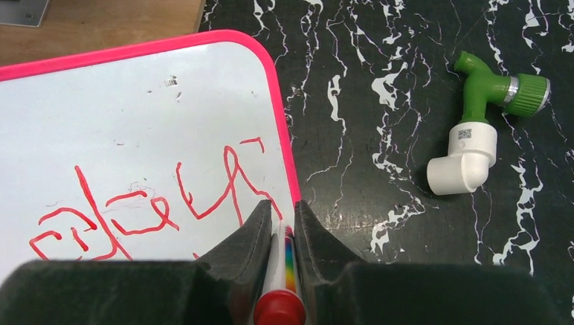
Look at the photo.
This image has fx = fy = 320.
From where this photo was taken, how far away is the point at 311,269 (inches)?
2.8
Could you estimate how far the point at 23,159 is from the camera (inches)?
5.7
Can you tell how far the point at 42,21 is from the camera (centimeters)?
35.0
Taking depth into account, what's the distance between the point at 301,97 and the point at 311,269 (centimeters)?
27.7
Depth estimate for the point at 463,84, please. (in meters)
0.333
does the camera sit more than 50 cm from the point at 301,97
No
